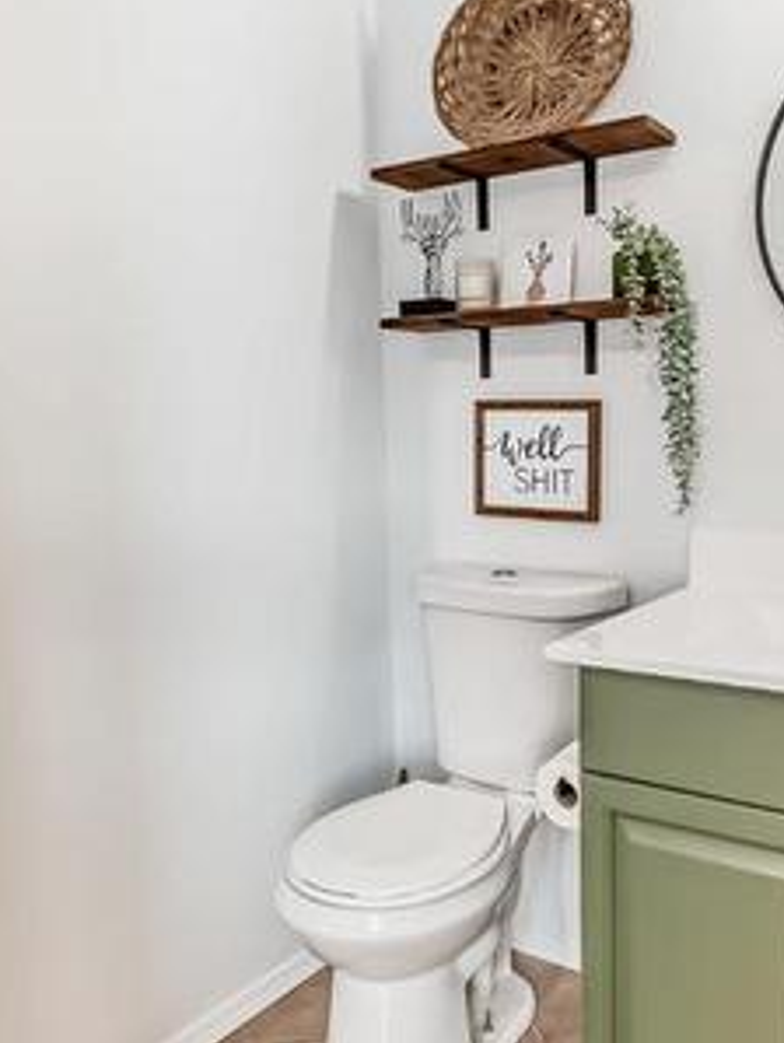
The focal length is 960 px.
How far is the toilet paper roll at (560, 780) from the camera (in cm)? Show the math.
Endpoints: (573, 740), (573, 831)
Physical size ≈ 14.9 cm
Apparent size = 831 - 740 = 91 px
Distance = focal length * physical size / apparent size = 960 * 14.9 / 91 = 157.2 cm
